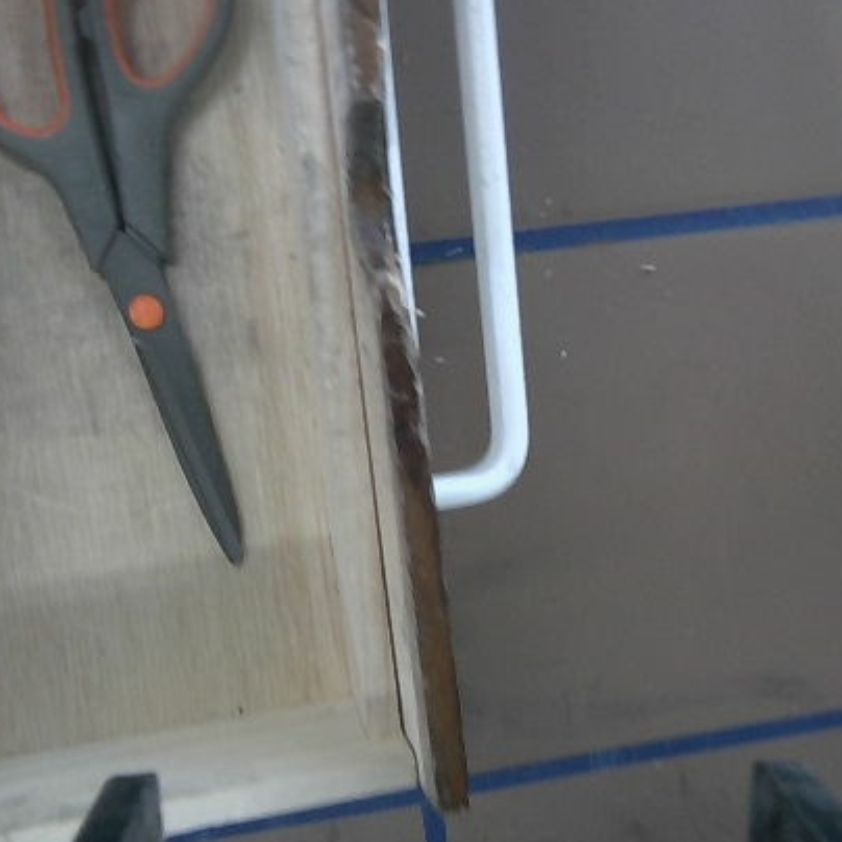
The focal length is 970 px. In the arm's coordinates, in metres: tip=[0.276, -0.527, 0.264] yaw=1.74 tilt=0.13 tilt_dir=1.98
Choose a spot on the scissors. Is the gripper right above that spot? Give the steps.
Scissors: pixel (103, 149)
Where the gripper would land: (374, 623)
Offset right in the image: about -0.071 m
Offset up in the image: about 0.134 m
Image right, in the arm's axes = (cos(yaw), sin(yaw)) = (cos(1.74), sin(1.74)) = (-0.168, 0.986)
Image up, in the arm's axes = (-sin(yaw), cos(yaw)) = (-0.986, -0.168)
Move = offset right * image right + offset up * image up = -0.071 * (-0.168, 0.986) + 0.134 * (-0.986, -0.168) = (-0.120, -0.093) m
Target = tip + move = (0.276, -0.527) + (-0.120, -0.093) = (0.156, -0.620) m
Distance to move = sqrt((-0.120)^2 + (-0.093)^2) = 0.152 m
Lined up (within 0.02 m)? 0.152 >= 0.02, so no
